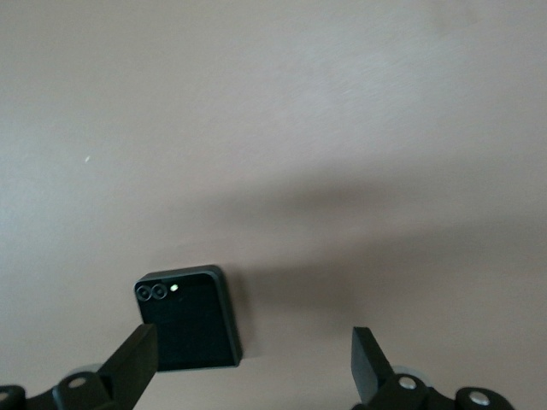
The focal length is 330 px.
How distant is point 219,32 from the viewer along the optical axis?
223 mm

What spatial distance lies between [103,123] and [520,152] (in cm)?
29.2

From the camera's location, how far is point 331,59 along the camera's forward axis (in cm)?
21.7

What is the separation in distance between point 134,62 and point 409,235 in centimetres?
23.2

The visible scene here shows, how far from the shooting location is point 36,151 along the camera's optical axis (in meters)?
0.263

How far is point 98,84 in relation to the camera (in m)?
0.244

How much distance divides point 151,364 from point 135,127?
17.2 cm

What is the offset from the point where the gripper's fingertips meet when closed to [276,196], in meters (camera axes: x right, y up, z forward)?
(0.011, 0.072, 0.078)

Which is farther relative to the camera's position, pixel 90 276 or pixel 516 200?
pixel 90 276

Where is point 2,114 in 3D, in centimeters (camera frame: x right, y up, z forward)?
(-21.6, 7.4, 26.0)

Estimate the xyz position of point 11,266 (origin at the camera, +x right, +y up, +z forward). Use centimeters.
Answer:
(-23.4, -5.1, 29.0)

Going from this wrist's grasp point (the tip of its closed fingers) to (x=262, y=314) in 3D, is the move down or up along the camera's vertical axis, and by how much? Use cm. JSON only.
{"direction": "down", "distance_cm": 2.2}

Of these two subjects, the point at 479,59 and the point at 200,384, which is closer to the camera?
the point at 479,59

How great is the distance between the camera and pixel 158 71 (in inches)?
9.26

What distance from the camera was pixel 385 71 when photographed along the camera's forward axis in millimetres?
214

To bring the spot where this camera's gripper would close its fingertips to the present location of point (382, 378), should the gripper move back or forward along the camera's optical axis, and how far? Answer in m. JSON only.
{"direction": "back", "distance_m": 0.052}

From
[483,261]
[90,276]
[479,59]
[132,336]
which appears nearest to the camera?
[132,336]

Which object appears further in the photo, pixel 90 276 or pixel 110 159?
pixel 90 276

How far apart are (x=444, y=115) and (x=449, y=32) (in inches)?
1.96

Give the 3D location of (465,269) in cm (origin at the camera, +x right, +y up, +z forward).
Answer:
(13.3, -4.3, 23.1)

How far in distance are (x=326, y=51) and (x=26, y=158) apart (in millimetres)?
247

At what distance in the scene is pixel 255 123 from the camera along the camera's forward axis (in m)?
0.234

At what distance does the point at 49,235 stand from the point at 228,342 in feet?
0.577

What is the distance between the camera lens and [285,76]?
0.224m

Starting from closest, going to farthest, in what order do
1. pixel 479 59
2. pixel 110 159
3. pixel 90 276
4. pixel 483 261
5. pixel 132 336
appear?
pixel 132 336
pixel 479 59
pixel 483 261
pixel 110 159
pixel 90 276

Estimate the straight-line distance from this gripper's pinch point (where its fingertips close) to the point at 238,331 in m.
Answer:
0.113

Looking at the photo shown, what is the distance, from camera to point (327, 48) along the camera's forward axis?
0.216m
